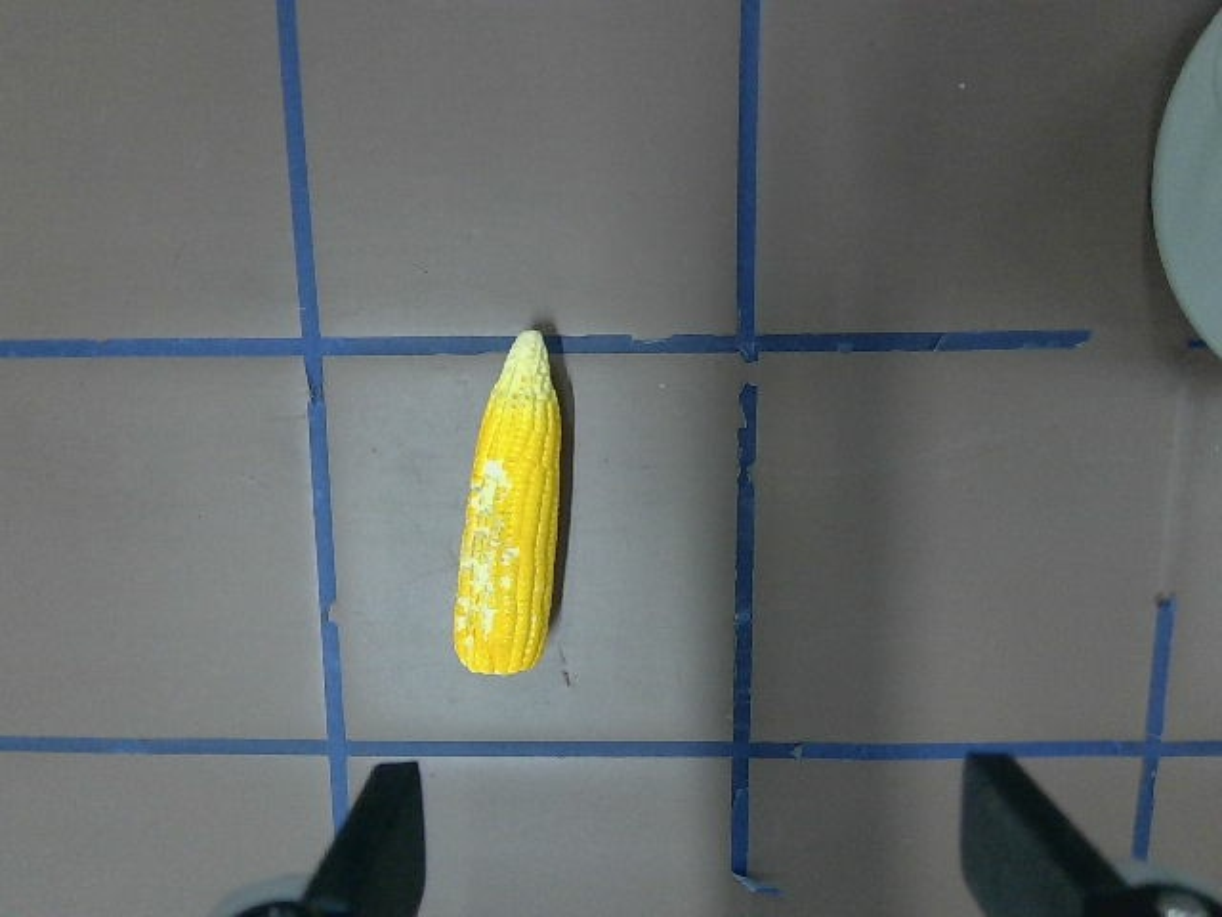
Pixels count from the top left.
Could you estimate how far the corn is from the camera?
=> 0.468 metres.
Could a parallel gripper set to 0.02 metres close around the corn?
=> Nope.
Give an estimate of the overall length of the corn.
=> 0.185 metres.
